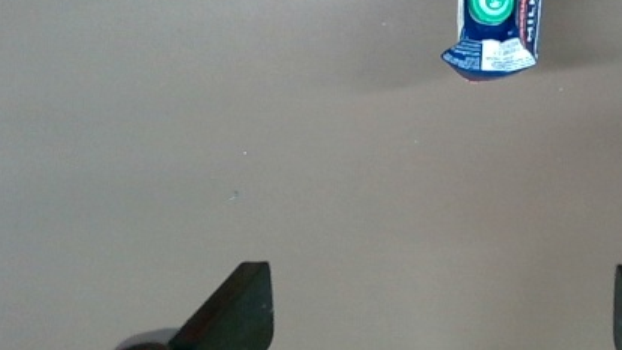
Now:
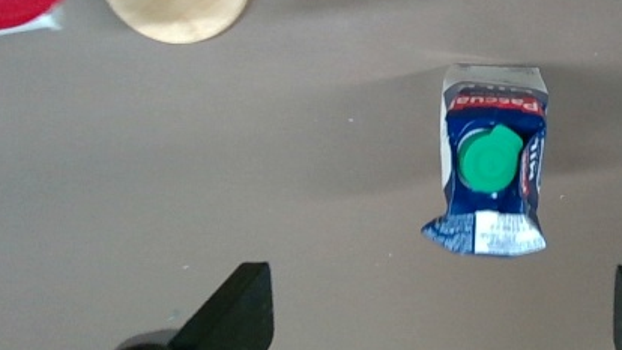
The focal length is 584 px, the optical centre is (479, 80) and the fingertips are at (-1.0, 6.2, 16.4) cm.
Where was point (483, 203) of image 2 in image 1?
[488, 34]
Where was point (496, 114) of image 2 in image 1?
out of view
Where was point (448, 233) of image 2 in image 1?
[461, 55]
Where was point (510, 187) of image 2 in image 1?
[508, 20]
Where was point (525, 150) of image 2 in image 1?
out of view
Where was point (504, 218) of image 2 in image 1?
[504, 45]
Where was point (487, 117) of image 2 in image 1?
out of view
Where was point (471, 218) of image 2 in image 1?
[478, 46]
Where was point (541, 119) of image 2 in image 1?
out of view
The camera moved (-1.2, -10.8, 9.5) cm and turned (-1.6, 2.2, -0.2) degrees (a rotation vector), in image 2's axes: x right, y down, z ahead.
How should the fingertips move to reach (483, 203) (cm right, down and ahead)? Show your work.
In image 1: (488, 34)
Lens distortion: small
Without the rotation = (488, 34) rotated by (1.6, -2.2, 0.2) degrees = (466, 18)
Disparity in y = 18 - 203 = -185 px
Pixels from centre = 18 - 80 = -62 px
Depth = (focal length * move down - pixels from centre * move ahead) / disparity = (584 * (-10.8) - (-62) * 9.5) / (-185) = (-6307.2 - (-589)) / (-185) = -5718.2 / (-185) = 30.9 cm
Right of the camera = (x - centre x) * depth / focal length = (483 - 479) * 30.9 / 584 = 0.2 cm
Down from the camera = (y - centre y) * depth / focal length = (203 - 80) * 30.9 / 584 = 6.5 cm
From the fingertips = (right, down, depth) - fingertips = (0.2, 6.5, 30.9) - (-1.0, 6.2, 16.4) = (1.2, 0.3, 14.5) cm
Would the fingertips close on that exact spot? no
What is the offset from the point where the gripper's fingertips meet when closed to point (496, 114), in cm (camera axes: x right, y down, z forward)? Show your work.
In image 1: out of view, so can't triangulate
Depth: about 31.3 cm
Right of the camera = (x - centre x) * depth / focal length = (496 - 479) * 31.3 / 584 = 0.9 cm
Down from the camera = (y - centre y) * depth / focal length = (114 - 80) * 31.3 / 584 = 1.8 cm
From the fingertips = (right, down, depth) - fingertips = (0.9, 1.8, 31.3) - (-1.0, 6.2, 16.4) = (1.9, -4.4, 14.9) cm
Would the fingertips close on that exact spot? no
